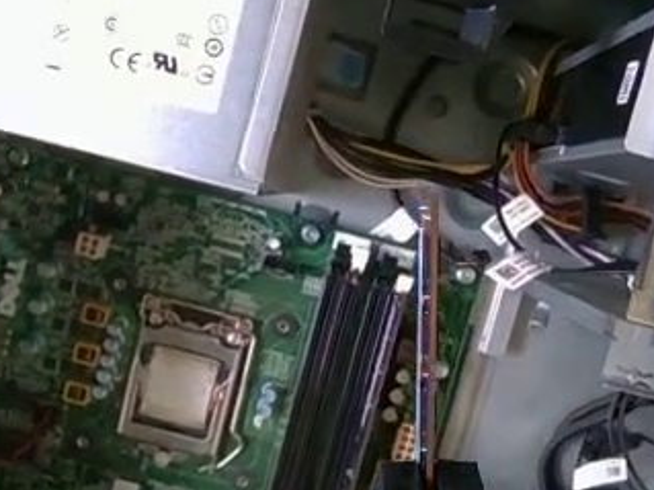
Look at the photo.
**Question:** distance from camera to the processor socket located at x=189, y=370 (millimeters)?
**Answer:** 362 millimeters

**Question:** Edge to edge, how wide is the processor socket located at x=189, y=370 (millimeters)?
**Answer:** 51 millimeters

